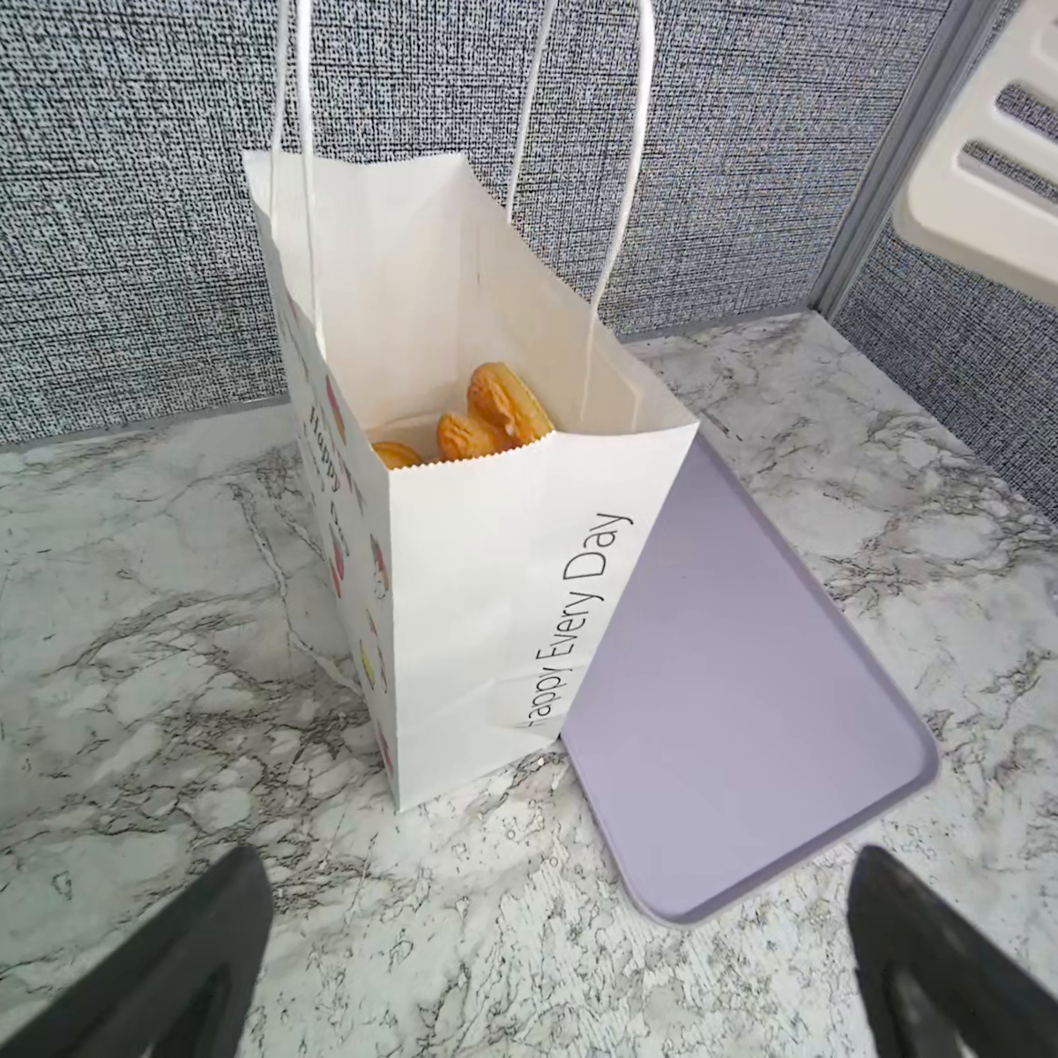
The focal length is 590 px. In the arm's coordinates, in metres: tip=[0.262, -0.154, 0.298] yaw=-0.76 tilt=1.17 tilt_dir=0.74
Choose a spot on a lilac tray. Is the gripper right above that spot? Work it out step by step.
Lilac tray: at (748, 740)
Going straight down, the gripper lands at: (461, 1021)
Offset right in the image ≈ 0.193 m
Offset up in the image ≈ 0.152 m
Image right, in the arm's axes = (cos(yaw), sin(yaw)) = (cos(-0.76), sin(-0.76)) = (0.725, -0.689)
Image up, in the arm's axes = (-sin(yaw), cos(yaw)) = (0.689, 0.725)
Move = offset right * image right + offset up * image up = 0.193 * (0.725, -0.689) + 0.152 * (0.689, 0.725) = (0.245, -0.023) m
Target = tip + move = (0.262, -0.154) + (0.245, -0.023) = (0.507, -0.177) m
Distance to move = sqrt(0.245^2 + (-0.023)^2) = 0.246 m
Lined up (within 0.02 m)? 0.246 >= 0.02, so no
